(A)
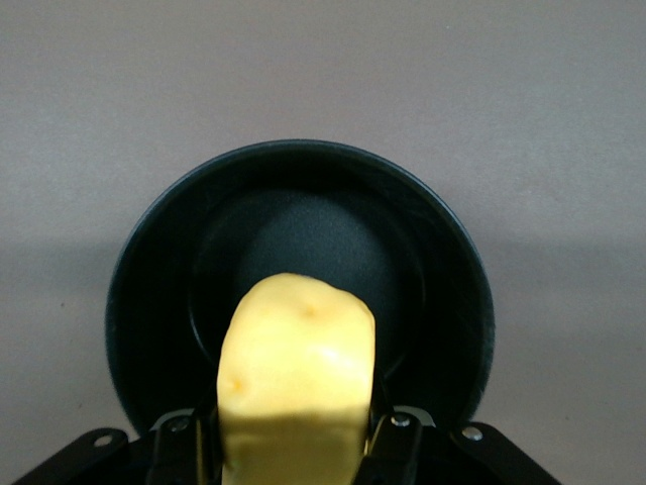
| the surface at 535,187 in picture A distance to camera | 25.1 cm |
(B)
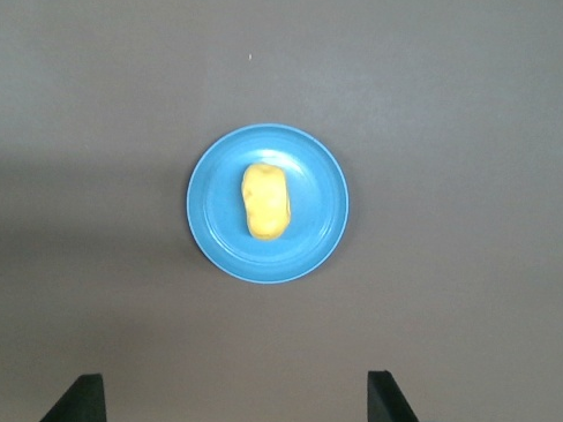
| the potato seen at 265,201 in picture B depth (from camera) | 51.6 cm |
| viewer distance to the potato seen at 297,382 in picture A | 12.6 cm |
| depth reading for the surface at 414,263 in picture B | 58.8 cm |
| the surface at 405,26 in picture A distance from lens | 24.2 cm |
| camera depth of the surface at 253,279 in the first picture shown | 25.2 cm |
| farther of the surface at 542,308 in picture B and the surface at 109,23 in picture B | the surface at 542,308 in picture B |
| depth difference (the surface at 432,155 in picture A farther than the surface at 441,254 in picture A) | 4.4 cm |
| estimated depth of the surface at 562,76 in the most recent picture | 55.3 cm |
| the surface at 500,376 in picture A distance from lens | 26.0 cm |
